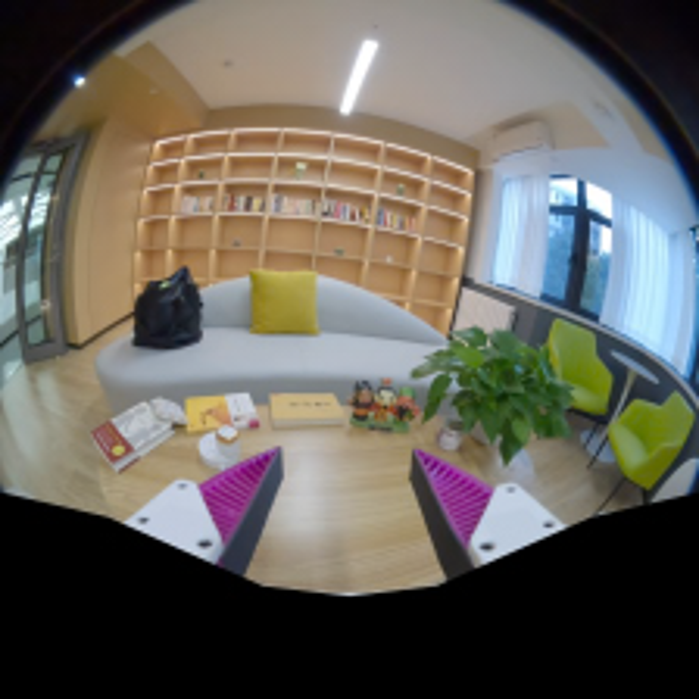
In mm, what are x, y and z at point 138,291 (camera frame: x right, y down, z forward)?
(-2486, -667, 2433)

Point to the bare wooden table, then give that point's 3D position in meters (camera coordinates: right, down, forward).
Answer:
(344, 516), at (-0.010, 0.324, 0.455)

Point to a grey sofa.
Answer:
[266, 351]

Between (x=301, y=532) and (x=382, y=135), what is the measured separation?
3.188 m

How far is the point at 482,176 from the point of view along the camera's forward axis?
2.580 metres

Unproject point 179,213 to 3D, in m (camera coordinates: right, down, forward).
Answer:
(-1.840, -1.454, 2.241)

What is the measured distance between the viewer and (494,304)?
253.1 cm

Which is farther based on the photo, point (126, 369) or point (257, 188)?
point (257, 188)

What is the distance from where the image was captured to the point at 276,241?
2.749 m

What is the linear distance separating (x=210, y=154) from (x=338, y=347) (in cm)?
254.4

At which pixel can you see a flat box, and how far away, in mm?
[307, 410], 742 mm

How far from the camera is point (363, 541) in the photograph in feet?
1.321

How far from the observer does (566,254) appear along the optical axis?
6.574ft

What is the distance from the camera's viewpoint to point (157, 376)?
0.870 meters

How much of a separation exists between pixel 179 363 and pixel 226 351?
24.6 centimetres

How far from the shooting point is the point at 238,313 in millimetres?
1491

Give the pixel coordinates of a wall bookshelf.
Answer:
(307, 210)

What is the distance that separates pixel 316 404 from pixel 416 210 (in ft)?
9.448

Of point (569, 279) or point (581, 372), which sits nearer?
point (581, 372)

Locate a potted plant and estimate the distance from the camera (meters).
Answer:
(500, 382), 0.591 meters

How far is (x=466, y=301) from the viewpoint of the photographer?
120.29 inches
